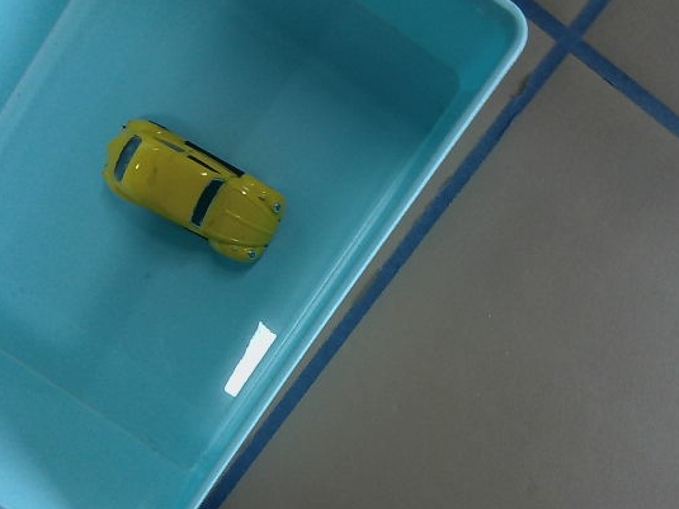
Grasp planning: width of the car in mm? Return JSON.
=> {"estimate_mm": 47}
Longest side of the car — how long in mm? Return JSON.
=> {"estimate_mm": 105}
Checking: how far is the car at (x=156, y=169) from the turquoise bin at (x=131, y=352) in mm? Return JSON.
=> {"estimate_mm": 124}
